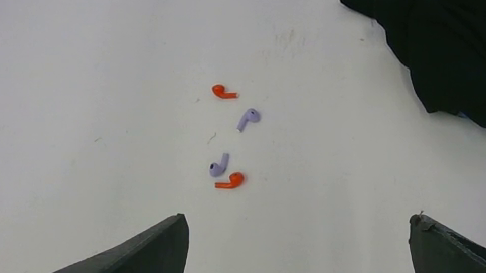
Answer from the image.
Tell me the sideways distance I'd have to cover to line up with the orange earbud seen at x=236, y=178. Answer in centimetres.
Answer: Estimate: 6.8 centimeters left.
How far to the side of the end effector does the lilac earbud seen at x=253, y=116 lie, in centimetres?
Answer: Just about 5.5 centimeters left.
How far in the gripper's pointing direction does the lilac earbud seen at x=253, y=116 lie beyond the fingertips, in centimetres?
Answer: 26.3 centimeters.
Ignoring left-right and up-down, how far ahead of the fingers along the gripper's pointing direction is the orange earbud seen at x=236, y=178, in centimetres?
Answer: Still 18.5 centimeters.
